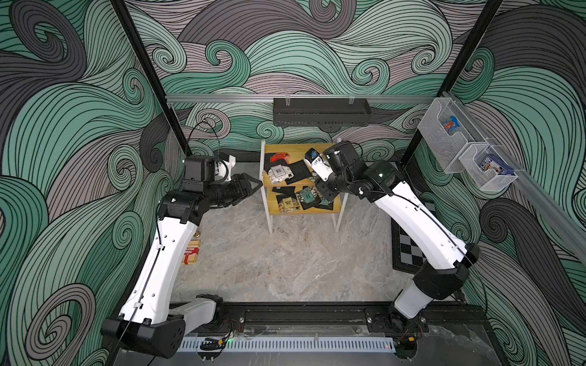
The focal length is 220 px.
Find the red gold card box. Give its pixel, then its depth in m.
(191, 250), 0.891 m
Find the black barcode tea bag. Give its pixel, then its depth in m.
(286, 193), 0.901 m
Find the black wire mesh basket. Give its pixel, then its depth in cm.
(291, 112), 97.1 cm
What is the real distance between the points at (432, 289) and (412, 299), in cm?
13.7
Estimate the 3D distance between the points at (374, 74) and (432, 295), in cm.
81.4
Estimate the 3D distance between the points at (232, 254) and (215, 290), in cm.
14.4
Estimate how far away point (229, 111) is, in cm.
104.3
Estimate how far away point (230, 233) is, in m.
0.97
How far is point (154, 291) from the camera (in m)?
0.38
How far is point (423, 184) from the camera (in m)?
1.11
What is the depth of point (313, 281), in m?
0.83
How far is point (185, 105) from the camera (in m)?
1.02
